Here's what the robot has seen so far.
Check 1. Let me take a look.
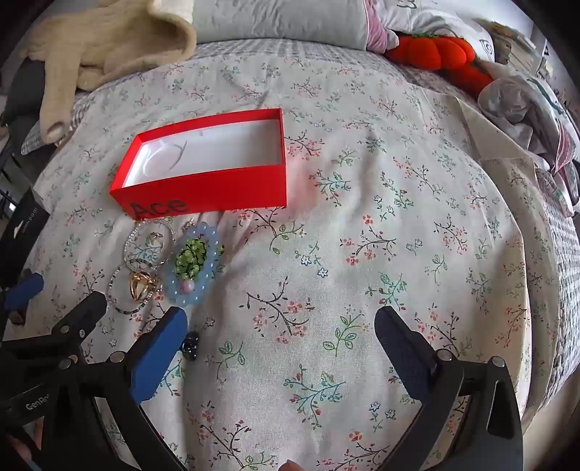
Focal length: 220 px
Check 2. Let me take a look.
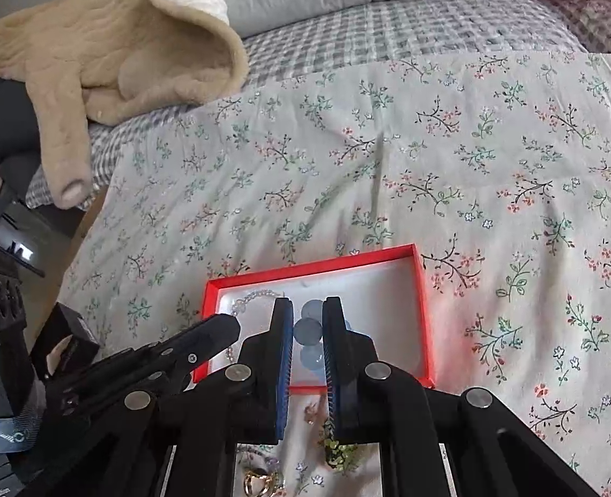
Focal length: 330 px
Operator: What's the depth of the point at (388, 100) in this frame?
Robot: 37.5 centimeters
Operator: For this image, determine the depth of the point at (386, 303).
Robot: 22.4 centimeters
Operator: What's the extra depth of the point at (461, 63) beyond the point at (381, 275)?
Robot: 9.9 centimeters
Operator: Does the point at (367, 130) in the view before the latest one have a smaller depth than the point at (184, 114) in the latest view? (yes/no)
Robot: Yes
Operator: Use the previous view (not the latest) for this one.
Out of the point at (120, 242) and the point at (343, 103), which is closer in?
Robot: The point at (120, 242)
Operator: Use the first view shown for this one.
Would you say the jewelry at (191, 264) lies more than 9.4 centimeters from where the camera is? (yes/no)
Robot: Yes
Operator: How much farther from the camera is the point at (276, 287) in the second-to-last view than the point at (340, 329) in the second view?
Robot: 8.1 centimeters
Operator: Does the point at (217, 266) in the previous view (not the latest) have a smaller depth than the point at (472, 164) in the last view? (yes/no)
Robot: Yes
